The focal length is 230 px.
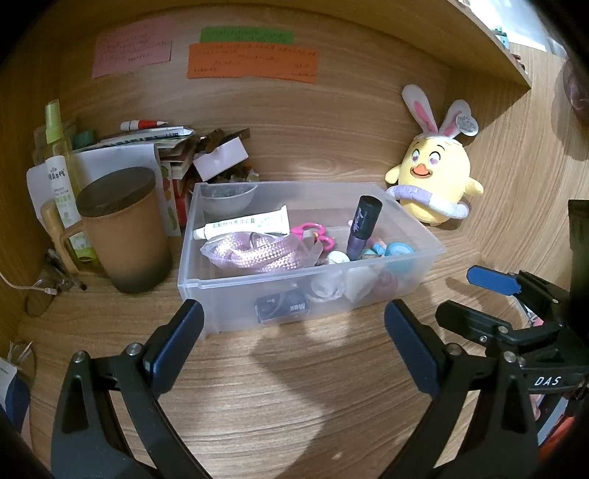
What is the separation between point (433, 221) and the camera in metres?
0.364

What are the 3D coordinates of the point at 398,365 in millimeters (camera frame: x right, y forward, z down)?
(99, 174, 119)

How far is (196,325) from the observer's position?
3.81 inches

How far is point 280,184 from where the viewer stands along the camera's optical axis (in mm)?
280

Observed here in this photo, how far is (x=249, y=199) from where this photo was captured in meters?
0.282

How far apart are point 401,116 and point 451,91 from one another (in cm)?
16.2

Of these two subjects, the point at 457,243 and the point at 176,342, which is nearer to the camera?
the point at 176,342

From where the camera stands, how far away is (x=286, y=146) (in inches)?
14.50

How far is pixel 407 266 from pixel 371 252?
0.078 meters

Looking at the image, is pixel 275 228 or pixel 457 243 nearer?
pixel 275 228

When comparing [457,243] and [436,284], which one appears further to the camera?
[457,243]

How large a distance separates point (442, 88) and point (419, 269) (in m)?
0.440

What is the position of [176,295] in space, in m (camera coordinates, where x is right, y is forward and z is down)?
(-0.125, 0.213, 0.060)

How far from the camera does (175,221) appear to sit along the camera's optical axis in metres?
0.276

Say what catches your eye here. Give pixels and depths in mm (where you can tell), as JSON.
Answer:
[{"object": "white tube", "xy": [243, 226]}, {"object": "clear plastic box", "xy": [236, 317]}, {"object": "brown lidded mug", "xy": [123, 228], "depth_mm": 155}, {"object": "black cap", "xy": [363, 226], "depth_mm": 236}, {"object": "black pack", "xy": [282, 308], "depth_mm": 182}, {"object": "pink braided strap", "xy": [258, 252], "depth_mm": 149}]

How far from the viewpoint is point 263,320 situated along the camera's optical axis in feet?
0.622

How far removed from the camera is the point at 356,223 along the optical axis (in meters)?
0.240

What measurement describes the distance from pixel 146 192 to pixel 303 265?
149 millimetres
